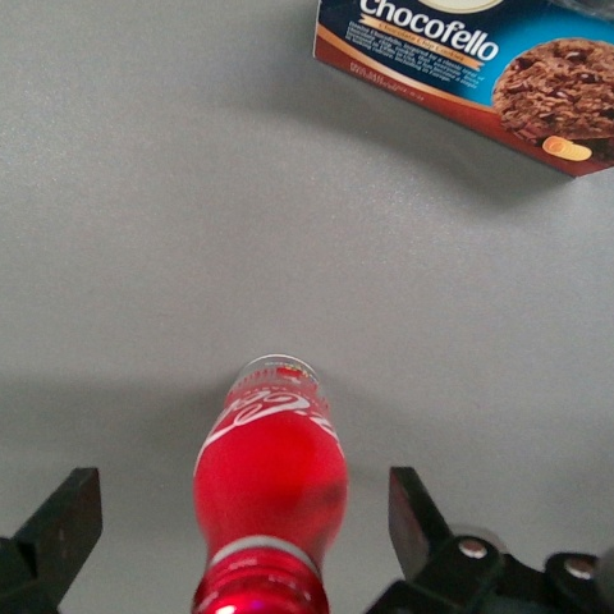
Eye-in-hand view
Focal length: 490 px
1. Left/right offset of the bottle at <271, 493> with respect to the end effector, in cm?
1.0 centimeters right
